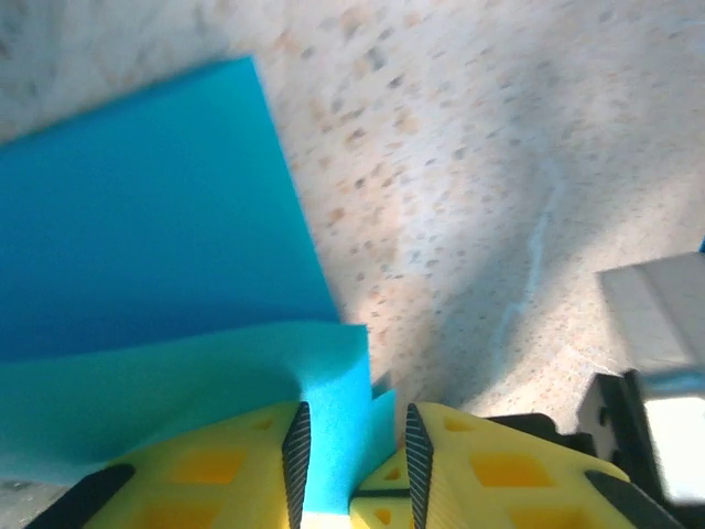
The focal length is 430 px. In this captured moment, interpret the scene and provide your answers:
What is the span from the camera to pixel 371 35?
0.083m

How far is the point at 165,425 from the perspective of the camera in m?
0.071

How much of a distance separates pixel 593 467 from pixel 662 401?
0.028 metres

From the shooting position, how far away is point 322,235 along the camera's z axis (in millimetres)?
94

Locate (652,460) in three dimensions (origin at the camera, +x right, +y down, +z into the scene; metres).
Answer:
(0.085, 0.056, 0.120)

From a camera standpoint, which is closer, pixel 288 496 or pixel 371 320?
pixel 288 496

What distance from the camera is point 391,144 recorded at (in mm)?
97

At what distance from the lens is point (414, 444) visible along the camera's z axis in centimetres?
8.3

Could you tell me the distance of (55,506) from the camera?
0.054 metres

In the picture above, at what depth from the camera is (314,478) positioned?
123 mm

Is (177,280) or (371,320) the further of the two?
(371,320)

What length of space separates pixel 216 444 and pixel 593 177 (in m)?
0.182

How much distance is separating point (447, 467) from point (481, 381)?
133 millimetres

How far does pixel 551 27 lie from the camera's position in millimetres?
121

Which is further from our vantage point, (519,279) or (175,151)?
(519,279)

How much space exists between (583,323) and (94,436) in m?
0.265

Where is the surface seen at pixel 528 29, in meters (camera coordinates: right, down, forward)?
(0.047, -0.063, 0.114)

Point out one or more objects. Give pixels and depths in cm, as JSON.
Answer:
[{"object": "plane", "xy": [144, 220], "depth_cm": 6.5}]
